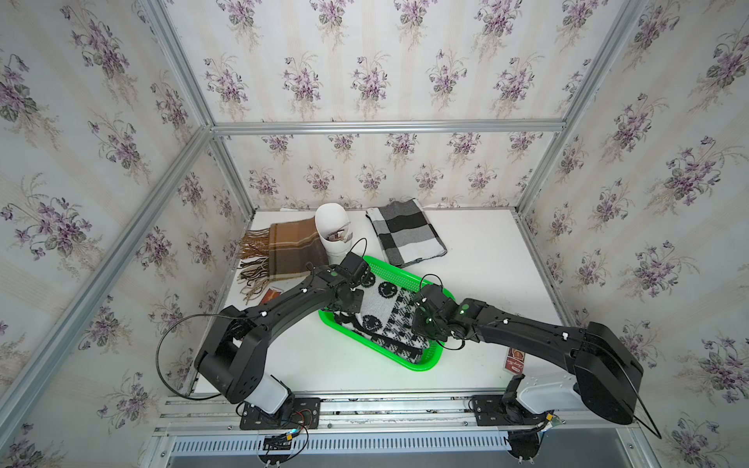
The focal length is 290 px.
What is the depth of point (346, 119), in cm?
97.5
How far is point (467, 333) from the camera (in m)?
0.59
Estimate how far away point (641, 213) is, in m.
0.73
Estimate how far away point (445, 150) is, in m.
1.07
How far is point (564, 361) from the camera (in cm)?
45.4
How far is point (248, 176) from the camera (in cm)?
113.4
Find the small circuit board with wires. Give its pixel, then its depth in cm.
(278, 441), 72.3 cm
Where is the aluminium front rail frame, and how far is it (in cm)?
(436, 422), 73.7 cm
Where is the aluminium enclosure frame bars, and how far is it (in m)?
(217, 129), 0.955 m
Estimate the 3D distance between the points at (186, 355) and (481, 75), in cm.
123.6
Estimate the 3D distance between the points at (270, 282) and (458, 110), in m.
0.87
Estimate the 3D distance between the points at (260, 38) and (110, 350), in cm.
85.3
